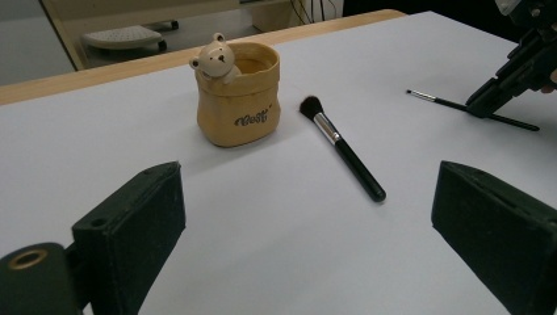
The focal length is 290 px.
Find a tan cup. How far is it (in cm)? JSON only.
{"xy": [238, 108], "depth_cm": 25.5}
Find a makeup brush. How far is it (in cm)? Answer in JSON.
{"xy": [310, 108], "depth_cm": 31.9}
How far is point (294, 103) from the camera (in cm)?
34.8
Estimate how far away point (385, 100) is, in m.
0.359
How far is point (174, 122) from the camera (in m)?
0.314
